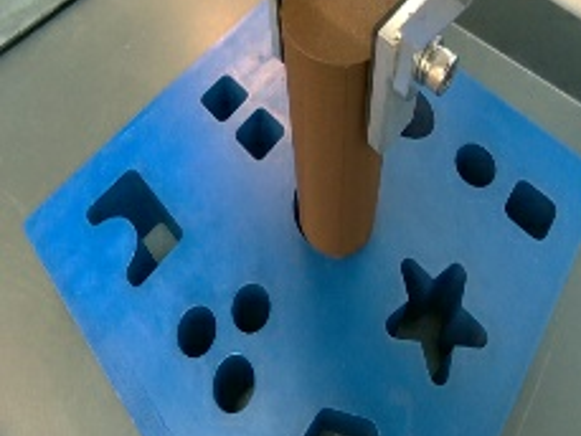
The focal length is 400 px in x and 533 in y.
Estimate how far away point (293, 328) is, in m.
0.187
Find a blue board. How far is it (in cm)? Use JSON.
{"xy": [178, 254], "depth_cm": 20.4}
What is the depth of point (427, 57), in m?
0.109
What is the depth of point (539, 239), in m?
0.217
